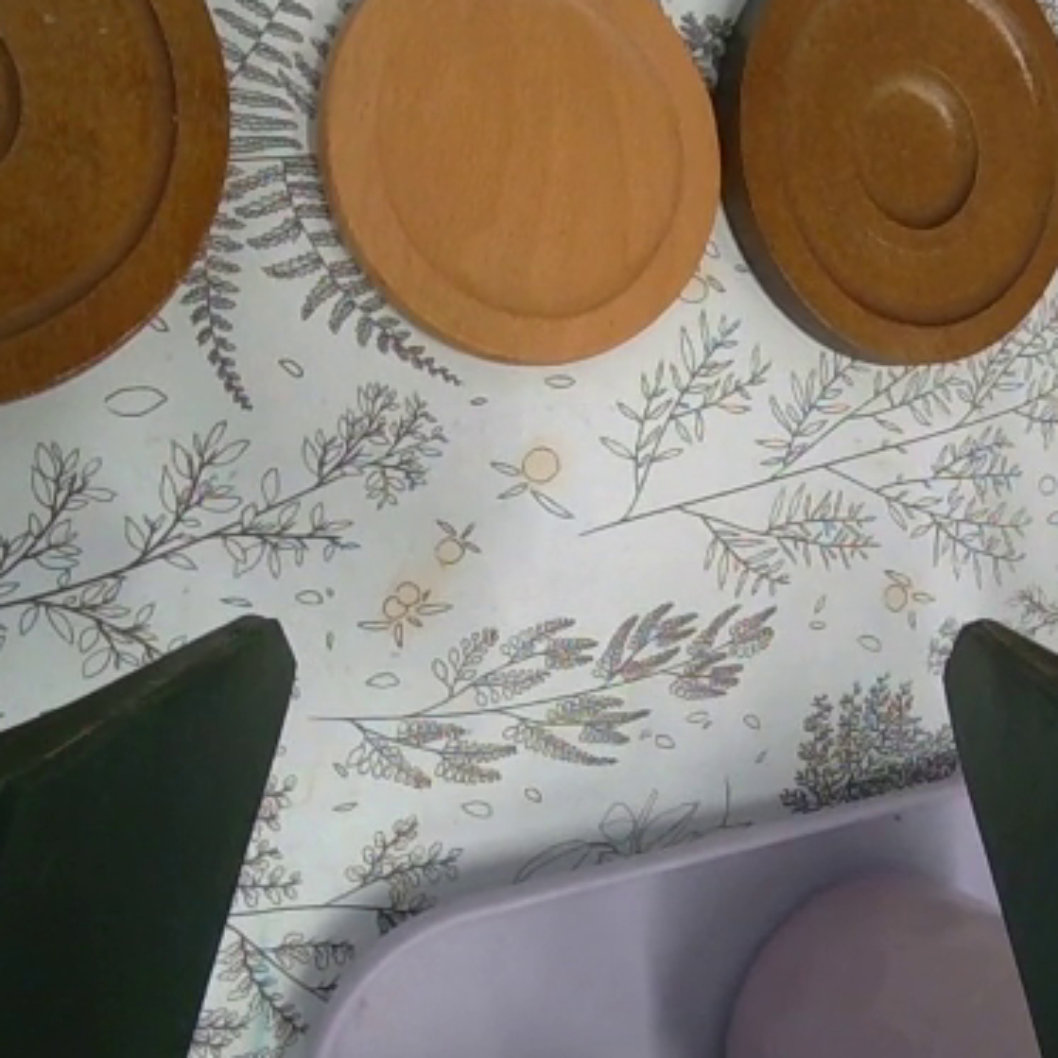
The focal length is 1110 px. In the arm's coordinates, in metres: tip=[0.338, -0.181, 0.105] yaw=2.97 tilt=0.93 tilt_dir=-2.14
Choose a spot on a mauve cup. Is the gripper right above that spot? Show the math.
Mauve cup: at (883, 1050)
Where the gripper would land: (410, 577)
Gap right in the picture ≈ 0.084 m
Gap up in the picture ≈ -0.097 m
Picture right, in the arm's axes = (cos(yaw), sin(yaw)) = (cos(2.97), sin(2.97)) = (-0.985, 0.171)
Picture up, in the arm's axes = (-sin(yaw), cos(yaw)) = (-0.171, -0.985)
Move = gap right × picture right + gap up × picture up = 0.084 × (-0.985, 0.171) + (-0.097) × (-0.171, -0.985) = (-0.066, 0.110) m
Goal = tip + move = (0.338, -0.181) + (-0.066, 0.110) = (0.272, -0.071) m
Length of the move = √((-0.066)² + 0.110²) = 0.128 m
Lined up (within 0.02 m)? 0.128 ≥ 0.02, so no
